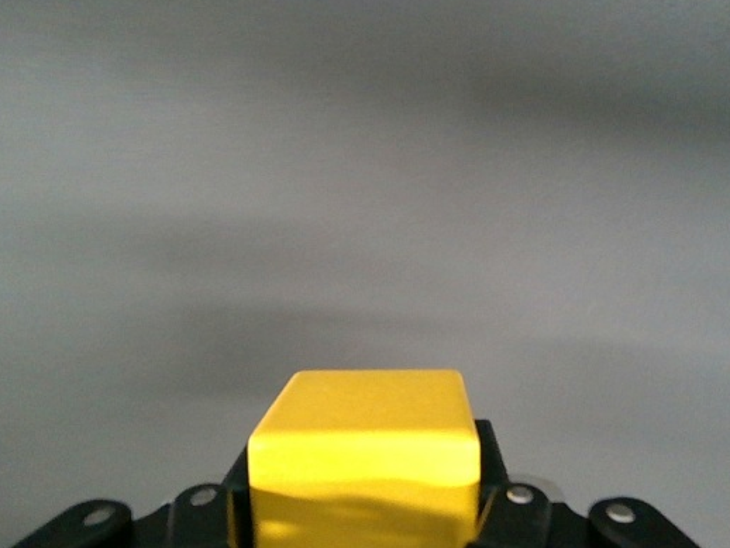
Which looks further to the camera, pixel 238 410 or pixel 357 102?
pixel 238 410

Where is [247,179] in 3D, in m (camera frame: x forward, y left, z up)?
(0.306, 0.065, 0.052)

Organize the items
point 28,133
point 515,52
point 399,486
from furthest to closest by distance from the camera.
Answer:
point 28,133
point 515,52
point 399,486

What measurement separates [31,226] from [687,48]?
37.4cm

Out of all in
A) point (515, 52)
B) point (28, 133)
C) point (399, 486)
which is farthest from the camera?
point (28, 133)

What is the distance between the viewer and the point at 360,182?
0.30 m

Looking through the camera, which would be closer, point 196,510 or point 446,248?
point 196,510

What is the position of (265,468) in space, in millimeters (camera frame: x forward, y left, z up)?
(113, 20, -40)

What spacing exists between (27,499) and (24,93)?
0.25 m

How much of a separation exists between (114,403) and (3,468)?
0.09 metres

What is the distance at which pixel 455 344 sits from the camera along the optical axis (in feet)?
1.03

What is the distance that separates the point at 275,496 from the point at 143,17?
0.27 metres

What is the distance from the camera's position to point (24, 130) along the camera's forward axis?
0.31m

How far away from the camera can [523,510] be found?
4.28 inches

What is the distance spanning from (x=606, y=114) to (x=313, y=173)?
16.3 cm

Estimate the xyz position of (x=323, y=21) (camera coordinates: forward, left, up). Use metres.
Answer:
(0.286, 0.022, 0.133)

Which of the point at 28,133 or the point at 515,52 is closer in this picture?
the point at 515,52

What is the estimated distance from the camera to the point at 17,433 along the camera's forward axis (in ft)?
1.14

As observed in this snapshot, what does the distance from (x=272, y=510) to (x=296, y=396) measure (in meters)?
0.03

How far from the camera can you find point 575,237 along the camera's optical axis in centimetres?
29.9

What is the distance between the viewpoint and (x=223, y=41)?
0.957 feet

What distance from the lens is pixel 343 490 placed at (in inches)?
4.36

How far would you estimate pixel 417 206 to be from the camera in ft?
0.99
